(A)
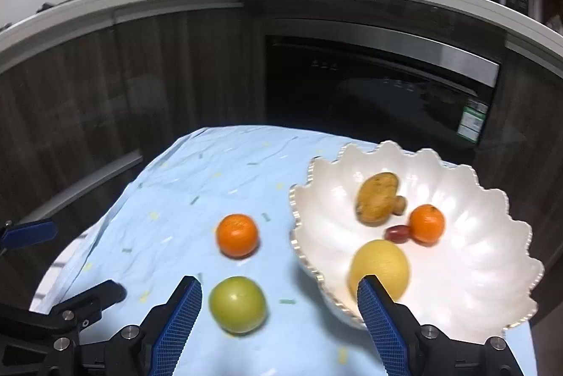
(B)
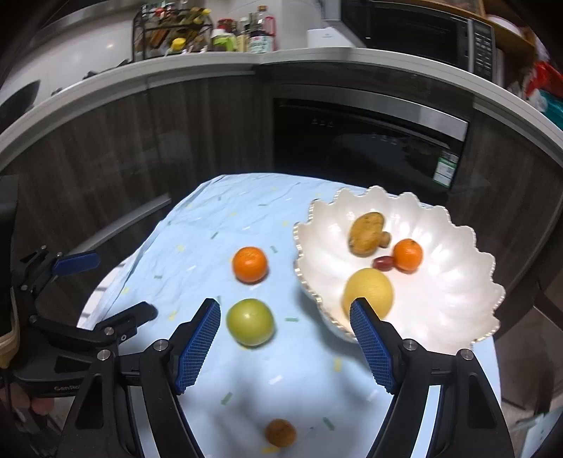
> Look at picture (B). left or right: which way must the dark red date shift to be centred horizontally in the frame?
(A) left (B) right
(A) left
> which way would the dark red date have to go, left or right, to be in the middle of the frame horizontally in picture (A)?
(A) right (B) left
(B) left
